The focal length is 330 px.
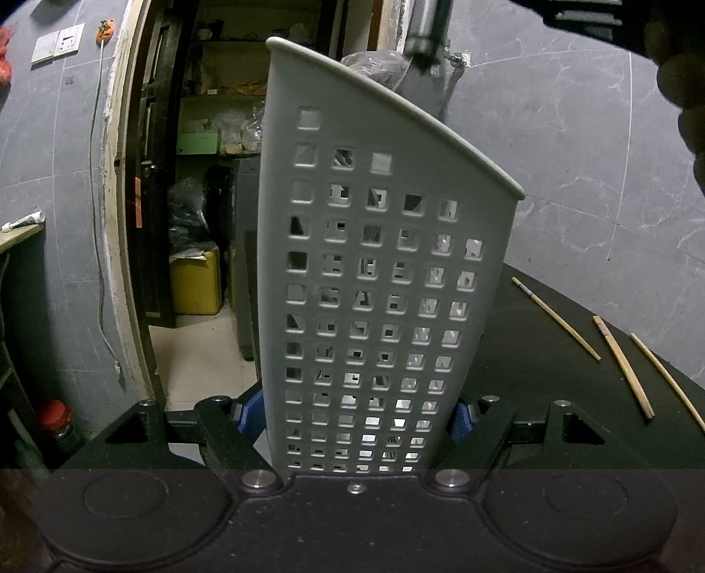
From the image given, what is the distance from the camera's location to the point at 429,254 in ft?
0.284

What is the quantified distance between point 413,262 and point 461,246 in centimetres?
1.4

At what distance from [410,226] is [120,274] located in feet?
3.078

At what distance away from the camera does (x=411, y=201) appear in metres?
0.080

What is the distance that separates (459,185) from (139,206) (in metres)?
1.667

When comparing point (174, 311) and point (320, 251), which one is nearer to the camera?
point (320, 251)

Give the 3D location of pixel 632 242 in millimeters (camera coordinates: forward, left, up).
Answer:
(350, -412, 91)

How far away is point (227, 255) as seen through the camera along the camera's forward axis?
1.693 m

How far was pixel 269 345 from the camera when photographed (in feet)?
0.318

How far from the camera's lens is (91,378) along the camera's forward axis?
800mm

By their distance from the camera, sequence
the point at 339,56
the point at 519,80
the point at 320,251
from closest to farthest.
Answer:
the point at 320,251 → the point at 519,80 → the point at 339,56

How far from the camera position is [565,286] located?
18.90 inches

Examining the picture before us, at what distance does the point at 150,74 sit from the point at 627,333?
189.5cm

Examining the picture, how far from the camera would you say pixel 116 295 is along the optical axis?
2.481ft

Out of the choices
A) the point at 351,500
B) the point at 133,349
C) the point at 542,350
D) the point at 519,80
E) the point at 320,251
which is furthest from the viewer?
the point at 133,349

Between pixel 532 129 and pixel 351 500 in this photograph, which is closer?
pixel 351 500

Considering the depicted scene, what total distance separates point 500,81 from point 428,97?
0.914 feet

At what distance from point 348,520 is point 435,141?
0.085 metres

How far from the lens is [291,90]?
68 mm

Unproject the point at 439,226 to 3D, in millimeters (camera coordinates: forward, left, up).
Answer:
(83, -22, 20)

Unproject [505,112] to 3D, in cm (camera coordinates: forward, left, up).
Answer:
(55.7, -32.1, 40.6)

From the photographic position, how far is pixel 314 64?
0.065m

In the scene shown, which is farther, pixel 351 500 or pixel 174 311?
pixel 174 311
